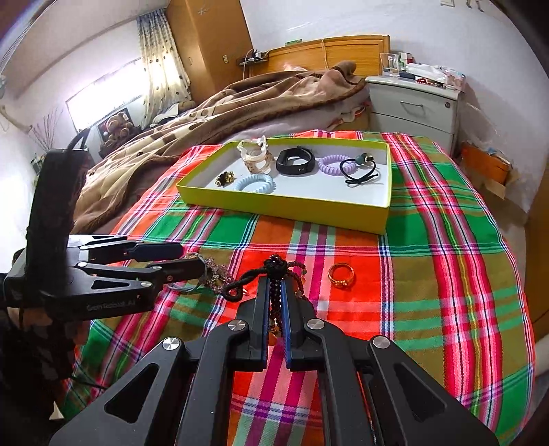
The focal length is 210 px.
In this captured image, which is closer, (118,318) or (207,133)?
(118,318)

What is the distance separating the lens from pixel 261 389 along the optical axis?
11.2cm

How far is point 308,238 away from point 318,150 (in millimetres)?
169

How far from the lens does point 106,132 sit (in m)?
1.581

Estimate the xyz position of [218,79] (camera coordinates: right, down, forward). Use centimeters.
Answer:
(-52.3, -144.7, 159.8)

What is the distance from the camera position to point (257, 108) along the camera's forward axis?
0.631 meters

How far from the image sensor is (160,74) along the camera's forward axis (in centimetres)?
171.3

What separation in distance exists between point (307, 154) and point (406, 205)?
161 millimetres

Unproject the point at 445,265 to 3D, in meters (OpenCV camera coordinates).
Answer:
(0.154, 0.031, 0.140)

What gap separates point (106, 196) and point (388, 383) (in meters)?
0.888

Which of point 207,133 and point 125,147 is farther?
point 125,147

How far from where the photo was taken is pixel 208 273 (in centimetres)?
17.9

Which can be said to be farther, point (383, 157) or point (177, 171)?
point (177, 171)

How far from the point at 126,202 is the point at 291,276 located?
1.857 ft

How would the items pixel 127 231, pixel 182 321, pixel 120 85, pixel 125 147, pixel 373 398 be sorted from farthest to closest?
1. pixel 120 85
2. pixel 125 147
3. pixel 127 231
4. pixel 182 321
5. pixel 373 398

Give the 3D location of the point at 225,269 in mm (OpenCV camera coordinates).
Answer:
(-43, 35, 186)

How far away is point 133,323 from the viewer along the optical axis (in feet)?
0.543

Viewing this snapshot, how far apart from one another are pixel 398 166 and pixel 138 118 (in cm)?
263.5

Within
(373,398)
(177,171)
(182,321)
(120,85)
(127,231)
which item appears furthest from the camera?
(120,85)

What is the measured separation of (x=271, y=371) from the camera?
12.1cm

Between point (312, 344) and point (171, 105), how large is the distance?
9.251 feet

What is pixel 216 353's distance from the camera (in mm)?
61

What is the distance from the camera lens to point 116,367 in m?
0.128
